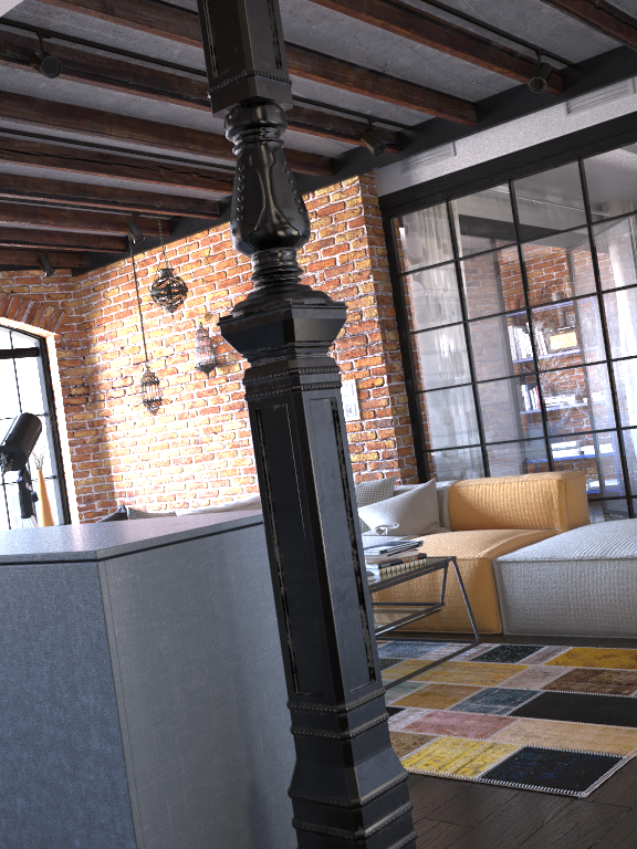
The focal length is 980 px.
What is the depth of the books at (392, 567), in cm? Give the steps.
Edge pixels: (367, 571), (426, 562)
Actual size ≈ 25.2 cm
Apparent size = √((426 - 367)² + (571 - 562)²) = 60 px
Depth = focal length × actual size / apparent size = 980 × 25.2 / 60 = 411.6 cm
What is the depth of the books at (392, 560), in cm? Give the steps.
Edge pixels: (365, 564), (426, 557)
Actual size ≈ 25.9 cm
Apparent size = √((426 - 365)² + (564 - 557)²) = 61 px
Depth = focal length × actual size / apparent size = 980 × 25.9 / 61 = 416.1 cm
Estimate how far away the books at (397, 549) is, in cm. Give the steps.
Edge pixels: (364, 553), (422, 543)
Actual size ≈ 24.7 cm
Apparent size = √((422 - 364)² + (553 - 543)²) = 59 px
Depth = focal length × actual size / apparent size = 980 × 24.7 / 59 = 410.3 cm
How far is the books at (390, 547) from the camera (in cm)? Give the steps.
Edge pixels: (364, 552), (423, 542)
Actual size ≈ 25.4 cm
Apparent size = √((423 - 364)² + (552 - 542)²) = 60 px
Depth = focal length × actual size / apparent size = 980 × 25.4 / 60 = 414.9 cm
